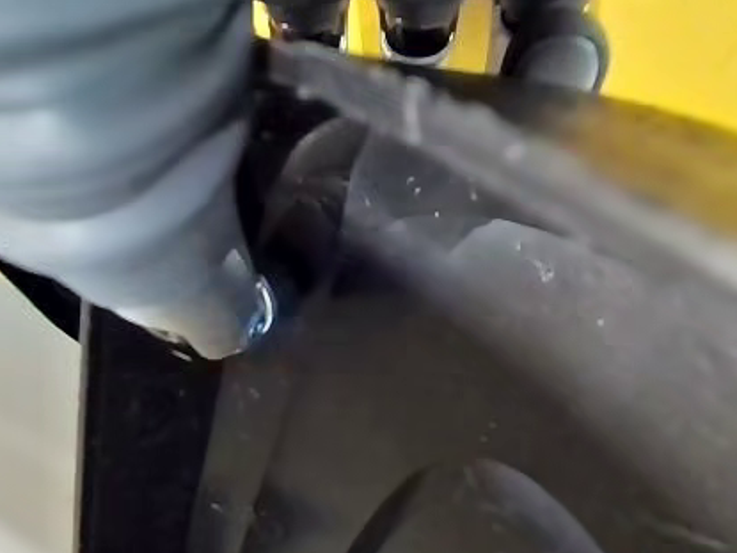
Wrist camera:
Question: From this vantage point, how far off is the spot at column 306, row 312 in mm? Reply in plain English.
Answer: It's about 144 millimeters away.

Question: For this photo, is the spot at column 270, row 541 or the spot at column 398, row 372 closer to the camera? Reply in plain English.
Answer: That's the spot at column 398, row 372.

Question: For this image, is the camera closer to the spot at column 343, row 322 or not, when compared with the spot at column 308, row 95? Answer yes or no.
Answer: No

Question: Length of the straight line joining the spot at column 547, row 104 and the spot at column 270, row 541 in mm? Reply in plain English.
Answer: They're about 143 millimeters apart.

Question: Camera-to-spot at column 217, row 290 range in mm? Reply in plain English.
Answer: It's about 97 millimeters away.

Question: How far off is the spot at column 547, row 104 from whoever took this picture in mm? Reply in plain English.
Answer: Roughly 110 millimeters from the viewpoint.

